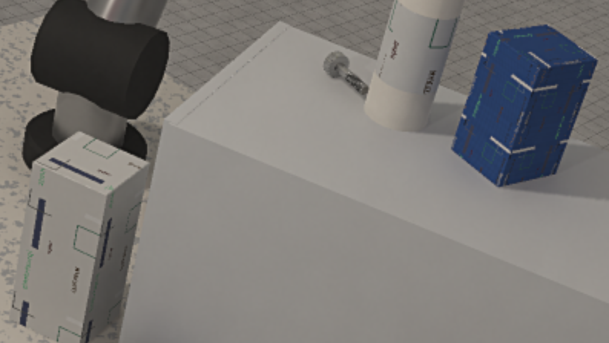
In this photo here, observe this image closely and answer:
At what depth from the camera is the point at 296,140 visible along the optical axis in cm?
128.4

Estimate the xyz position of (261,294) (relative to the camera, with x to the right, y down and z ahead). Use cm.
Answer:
(-3.8, 10.8, 129.6)

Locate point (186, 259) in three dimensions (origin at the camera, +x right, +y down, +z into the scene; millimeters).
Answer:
(-104, 78, 1310)

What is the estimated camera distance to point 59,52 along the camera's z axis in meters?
1.553

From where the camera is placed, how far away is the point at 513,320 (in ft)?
3.981

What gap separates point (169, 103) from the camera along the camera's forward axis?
5.977 ft

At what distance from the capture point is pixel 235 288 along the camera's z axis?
130.3 centimetres

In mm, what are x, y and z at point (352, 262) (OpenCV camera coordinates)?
(40, 77, 1248)

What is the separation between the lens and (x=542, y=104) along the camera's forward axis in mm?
1265

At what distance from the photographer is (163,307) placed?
4.400ft

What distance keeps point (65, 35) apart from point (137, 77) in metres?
0.084

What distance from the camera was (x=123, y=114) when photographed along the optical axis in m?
1.569

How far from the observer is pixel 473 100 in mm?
1302
